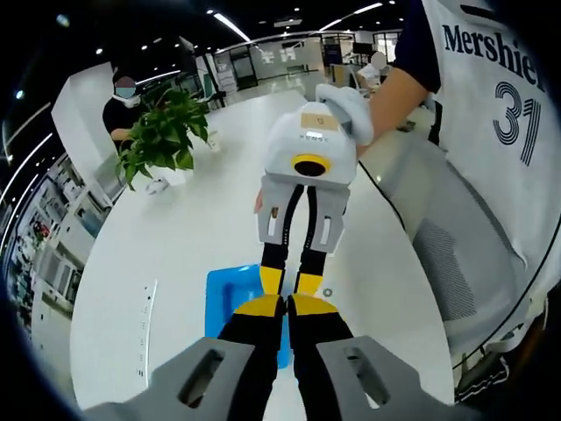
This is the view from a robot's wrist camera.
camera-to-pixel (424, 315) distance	204 millimetres
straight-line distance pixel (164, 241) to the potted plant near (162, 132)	322 millimetres
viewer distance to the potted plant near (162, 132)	425 millimetres
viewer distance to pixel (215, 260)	373 millimetres
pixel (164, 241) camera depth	441 millimetres
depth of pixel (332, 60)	4077 millimetres
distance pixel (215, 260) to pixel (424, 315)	426 millimetres
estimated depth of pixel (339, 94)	117 millimetres
